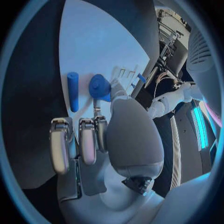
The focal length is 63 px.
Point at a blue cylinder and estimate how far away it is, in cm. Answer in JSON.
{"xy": [72, 91], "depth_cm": 7.0}
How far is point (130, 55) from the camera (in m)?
0.136
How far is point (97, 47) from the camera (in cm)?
7.2
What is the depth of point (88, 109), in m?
0.149
